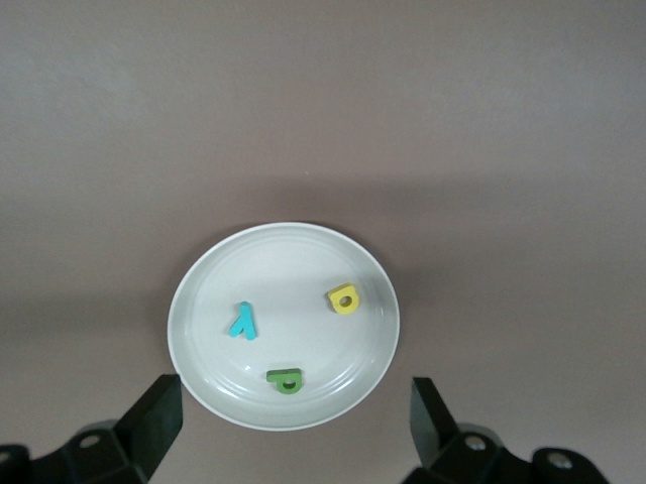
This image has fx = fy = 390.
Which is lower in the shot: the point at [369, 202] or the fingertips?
The fingertips are lower in the shot.
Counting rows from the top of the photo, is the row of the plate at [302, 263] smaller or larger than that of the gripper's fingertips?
The row number is smaller for the plate at [302, 263].
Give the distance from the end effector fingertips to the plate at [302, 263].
The gap is 18.2 centimeters.
